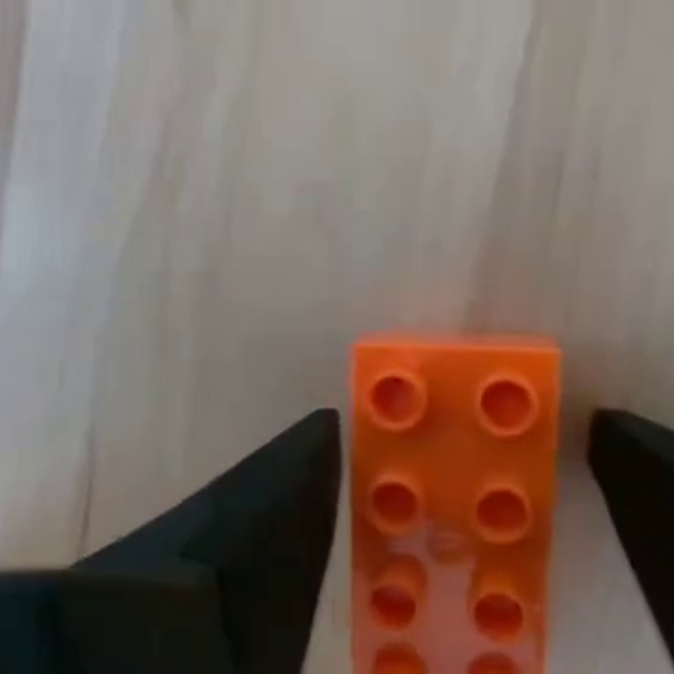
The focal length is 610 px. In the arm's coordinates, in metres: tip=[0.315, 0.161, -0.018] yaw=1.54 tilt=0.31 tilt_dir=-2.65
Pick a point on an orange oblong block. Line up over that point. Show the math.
Orange oblong block: at (455, 497)
Going straight down, the gripper lands at: (474, 441)
Offset right in the image ≈ 0.000 m
Offset up in the image ≈ 0.001 m
Image right, in the arm's axes = (cos(yaw), sin(yaw)) = (cos(1.54), sin(1.54)) = (0.031, 1.000)
Image up, in the arm's axes = (-sin(yaw), cos(yaw)) = (-1.000, 0.031)
Move = offset right * image right + offset up * image up = 0.000 * (0.031, 1.000) + 0.001 * (-1.000, 0.031) = (-0.001, 0.000) m
Goal = tip + move = (0.315, 0.161) + (-0.001, 0.000) = (0.314, 0.161) m
Distance to move = sqrt((-0.001)^2 + 0.000^2) = 0.001 m
Lined up before the move (within 0.02 m)? 0.001 < 0.02, so yes
